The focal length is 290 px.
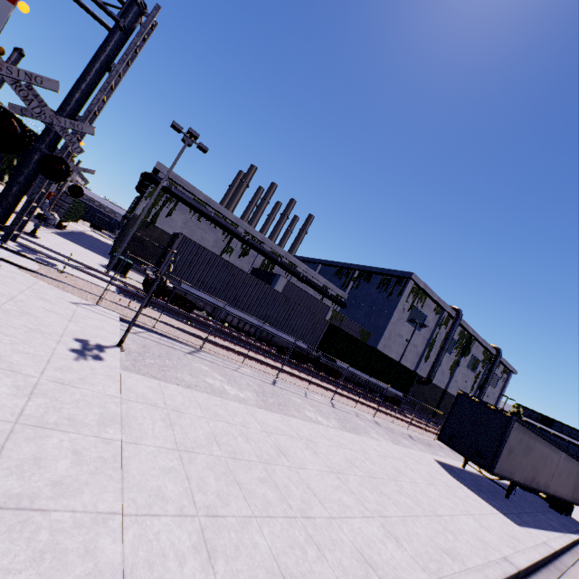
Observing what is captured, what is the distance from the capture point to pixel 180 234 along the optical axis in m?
15.8

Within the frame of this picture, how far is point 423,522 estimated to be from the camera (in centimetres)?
677

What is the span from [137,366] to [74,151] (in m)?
6.27

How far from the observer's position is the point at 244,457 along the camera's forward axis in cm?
543

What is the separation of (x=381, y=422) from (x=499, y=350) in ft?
150

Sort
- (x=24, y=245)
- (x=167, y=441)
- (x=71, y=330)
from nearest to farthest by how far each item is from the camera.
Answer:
(x=167, y=441)
(x=71, y=330)
(x=24, y=245)

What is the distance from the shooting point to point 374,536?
202 inches

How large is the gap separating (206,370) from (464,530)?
864cm

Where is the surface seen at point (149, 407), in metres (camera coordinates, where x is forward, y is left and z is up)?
(5.38, 2.60, -2.20)

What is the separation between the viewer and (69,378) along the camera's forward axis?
16.3 feet

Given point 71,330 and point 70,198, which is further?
point 70,198

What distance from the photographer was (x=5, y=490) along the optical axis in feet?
8.87

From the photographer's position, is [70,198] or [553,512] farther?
[70,198]

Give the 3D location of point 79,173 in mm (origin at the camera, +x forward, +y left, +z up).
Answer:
(16953, 12318, 6808)

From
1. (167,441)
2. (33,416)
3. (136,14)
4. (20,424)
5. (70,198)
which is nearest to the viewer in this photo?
(20,424)

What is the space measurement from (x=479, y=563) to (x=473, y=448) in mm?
8931

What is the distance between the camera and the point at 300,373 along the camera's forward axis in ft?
61.7

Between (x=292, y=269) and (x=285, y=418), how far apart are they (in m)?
30.7

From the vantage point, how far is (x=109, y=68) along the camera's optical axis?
857cm

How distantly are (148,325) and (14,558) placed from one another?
30.1ft

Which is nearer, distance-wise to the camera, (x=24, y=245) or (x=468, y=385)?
(x=24, y=245)

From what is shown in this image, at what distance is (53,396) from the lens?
14.1ft

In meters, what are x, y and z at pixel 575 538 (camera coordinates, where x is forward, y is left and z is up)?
(13.77, -13.62, -11.85)
